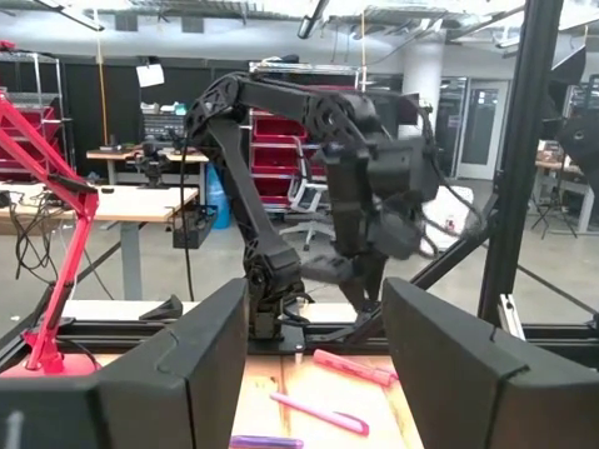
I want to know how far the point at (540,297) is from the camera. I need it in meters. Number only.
2.87
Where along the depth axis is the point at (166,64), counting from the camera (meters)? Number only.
4.34
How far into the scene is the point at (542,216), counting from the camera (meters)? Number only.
4.56
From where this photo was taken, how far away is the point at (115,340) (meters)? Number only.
0.62
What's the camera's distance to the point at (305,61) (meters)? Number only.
4.71
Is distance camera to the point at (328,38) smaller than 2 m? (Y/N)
N
